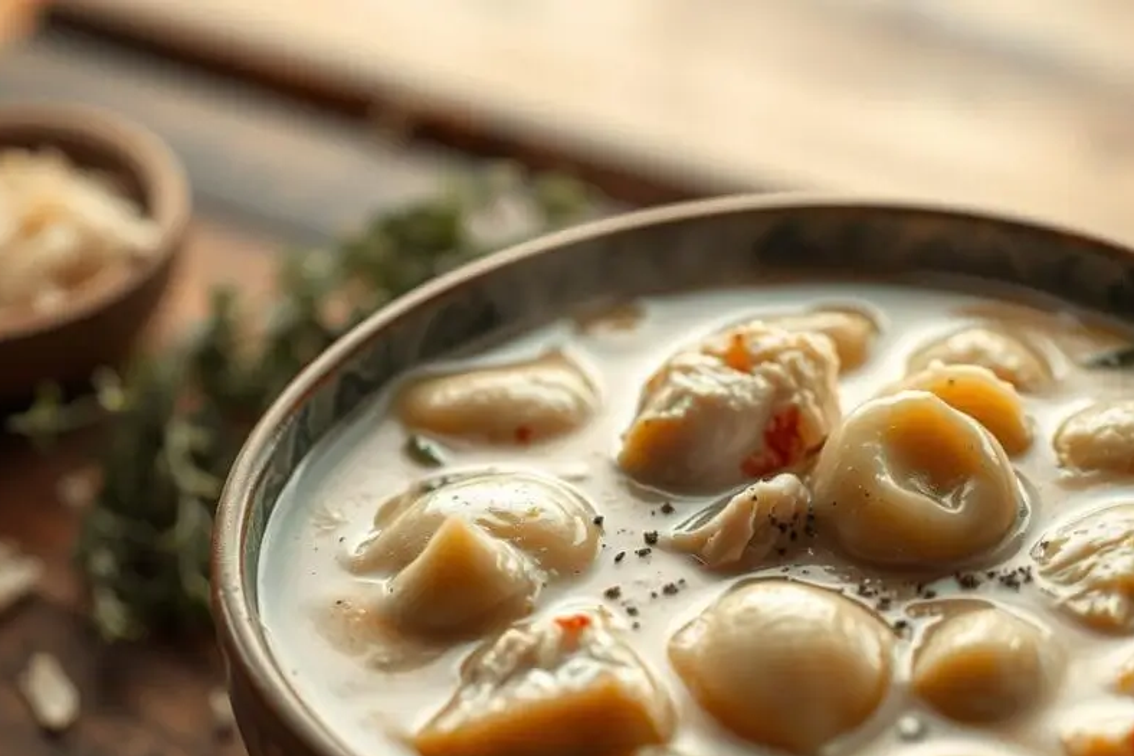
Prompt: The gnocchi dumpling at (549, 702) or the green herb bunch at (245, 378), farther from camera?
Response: The green herb bunch

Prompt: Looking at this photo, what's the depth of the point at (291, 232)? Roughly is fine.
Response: 57 centimetres

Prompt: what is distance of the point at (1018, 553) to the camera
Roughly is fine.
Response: 38 centimetres

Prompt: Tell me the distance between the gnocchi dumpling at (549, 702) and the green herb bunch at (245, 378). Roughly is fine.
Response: 18 centimetres

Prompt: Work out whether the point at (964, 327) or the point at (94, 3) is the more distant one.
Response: The point at (94, 3)

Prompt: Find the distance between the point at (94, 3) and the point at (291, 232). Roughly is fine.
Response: 11 centimetres

